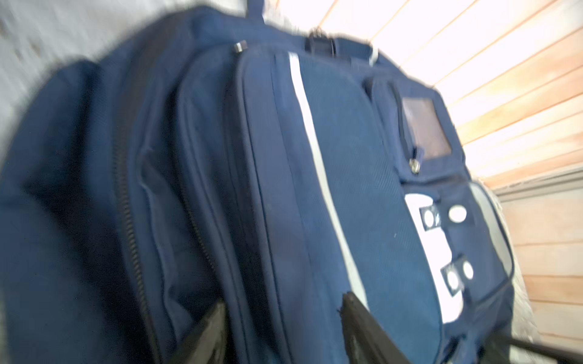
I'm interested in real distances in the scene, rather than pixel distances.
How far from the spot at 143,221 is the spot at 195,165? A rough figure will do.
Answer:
0.03 m.
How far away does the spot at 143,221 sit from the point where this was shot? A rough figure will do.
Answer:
0.08 m.
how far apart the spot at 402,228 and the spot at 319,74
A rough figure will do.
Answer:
0.13 m.
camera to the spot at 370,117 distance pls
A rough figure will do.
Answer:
0.19 m.
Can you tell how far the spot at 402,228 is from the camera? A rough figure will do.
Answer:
0.16 m.
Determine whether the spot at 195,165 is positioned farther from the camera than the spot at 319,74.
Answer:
No.
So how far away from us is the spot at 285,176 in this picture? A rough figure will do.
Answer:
0.11 m.
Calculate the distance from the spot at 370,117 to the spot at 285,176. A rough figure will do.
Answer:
0.12 m.
